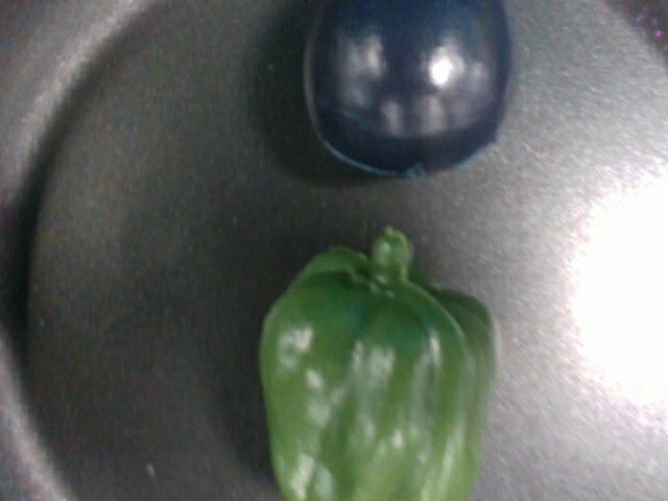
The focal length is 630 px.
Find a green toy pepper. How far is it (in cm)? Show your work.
Location: (377, 377)
Opposite edges: (259, 364), (495, 364)
Size in the image = 495 - 259 = 236 px
Actual size ~ 4.5 cm
Depth = focal length * actual size / size in the image = 630 * 4.5 / 236 = 12.0 cm
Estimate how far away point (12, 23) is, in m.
0.149
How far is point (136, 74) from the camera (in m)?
0.156
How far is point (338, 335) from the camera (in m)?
0.115
